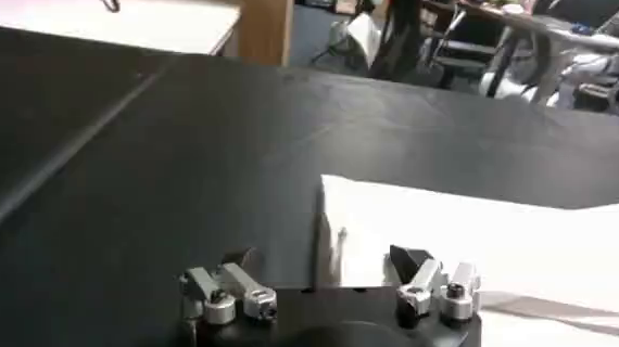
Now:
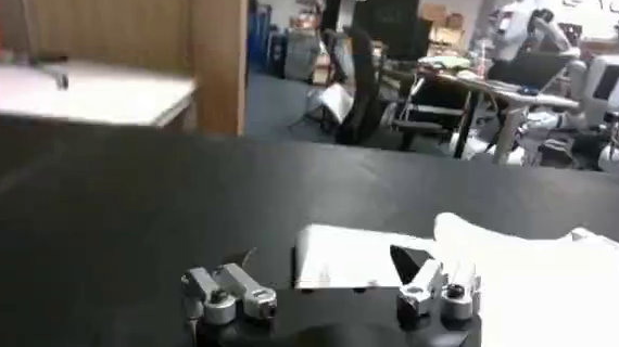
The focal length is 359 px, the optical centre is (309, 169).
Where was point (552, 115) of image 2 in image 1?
[601, 57]
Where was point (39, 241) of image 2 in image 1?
[168, 171]
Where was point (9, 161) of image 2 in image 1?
[102, 89]
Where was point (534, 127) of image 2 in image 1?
[579, 70]
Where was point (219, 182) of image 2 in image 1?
[308, 118]
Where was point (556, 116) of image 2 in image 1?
[605, 59]
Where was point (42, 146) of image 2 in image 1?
[126, 75]
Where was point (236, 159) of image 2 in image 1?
[315, 95]
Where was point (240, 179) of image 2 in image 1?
[327, 116]
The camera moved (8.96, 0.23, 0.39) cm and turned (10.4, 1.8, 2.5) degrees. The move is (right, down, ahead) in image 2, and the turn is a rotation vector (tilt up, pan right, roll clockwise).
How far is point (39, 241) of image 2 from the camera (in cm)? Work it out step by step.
Same point in image 1: (168, 171)
Lens distortion: small
With the camera's turn undone = (168, 171) rotated by (-10.4, -1.8, -2.5) degrees = (154, 244)
Disparity in x = 154 - 39 = 115 px
Pixels from centre = 154 - 309 = -155 px
Depth = (focal length × move right - pixels from centre × move ahead) / disparity = (359 × 8.96 - (-155) × 0.39) / 115 = (3216.64 - (-60.45)) / 115 = 3277.09 / 115 = 28.5 cm
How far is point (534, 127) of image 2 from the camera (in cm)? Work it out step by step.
Same point in image 1: (579, 70)
Lens distortion: small
With the camera's turn undone = (579, 70) rotated by (-10.4, -1.8, -2.5) degrees = (550, 128)
Disparity in x = 550 - 534 = 16 px
Pixels from centre = 550 - 309 = 241 px
Depth = (focal length × move right - pixels from centre × move ahead) / disparity = (359 × 8.96 - 241 × 0.39) / 16 = (3216.64 - 93.99) / 16 = 3122.65 / 16 = 195.2 cm
